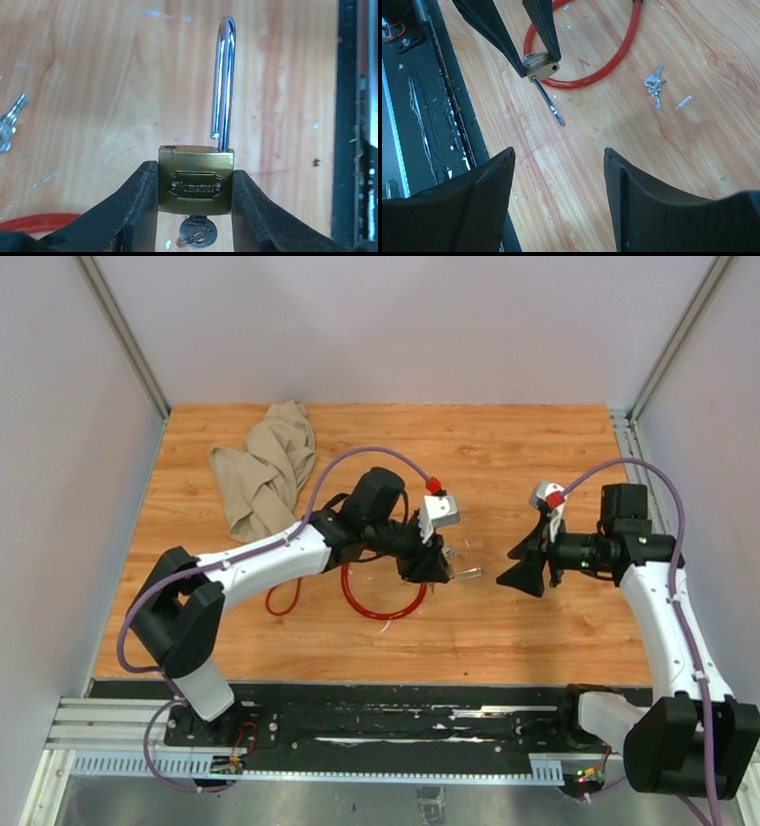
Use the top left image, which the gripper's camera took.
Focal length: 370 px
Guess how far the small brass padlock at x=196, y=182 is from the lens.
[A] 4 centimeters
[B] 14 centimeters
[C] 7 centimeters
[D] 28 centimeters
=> [B] 14 centimeters
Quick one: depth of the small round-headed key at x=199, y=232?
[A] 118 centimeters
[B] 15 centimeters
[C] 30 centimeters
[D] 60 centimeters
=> [B] 15 centimeters
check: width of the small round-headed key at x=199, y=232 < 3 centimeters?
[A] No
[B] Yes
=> [B] Yes
